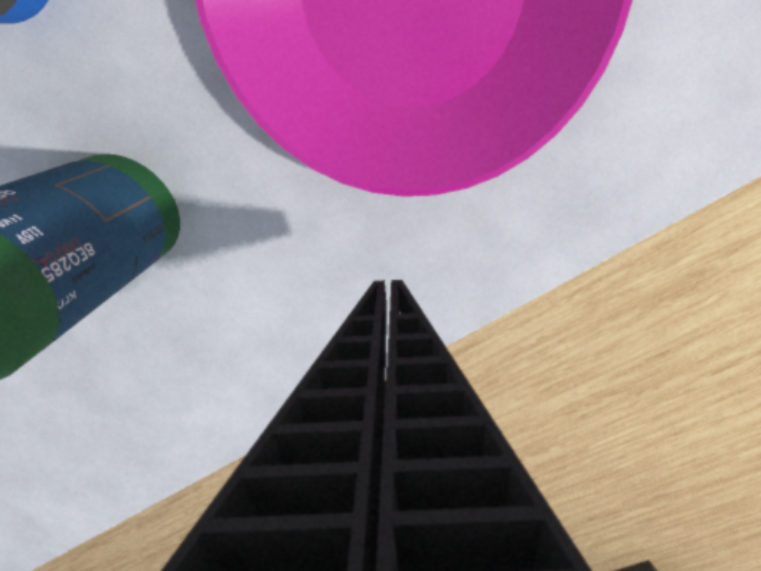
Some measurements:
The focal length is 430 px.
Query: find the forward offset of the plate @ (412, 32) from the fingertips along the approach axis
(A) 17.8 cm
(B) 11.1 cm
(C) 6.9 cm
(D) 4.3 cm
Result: (C)
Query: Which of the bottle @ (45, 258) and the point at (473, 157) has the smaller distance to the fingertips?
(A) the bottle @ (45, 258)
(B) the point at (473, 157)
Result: (B)
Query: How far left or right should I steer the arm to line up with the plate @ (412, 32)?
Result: Right by 1.0 cm.
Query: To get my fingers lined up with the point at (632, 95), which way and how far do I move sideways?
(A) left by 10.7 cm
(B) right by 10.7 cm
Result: (B)
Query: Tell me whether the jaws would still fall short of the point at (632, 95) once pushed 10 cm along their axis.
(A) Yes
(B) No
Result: (B)
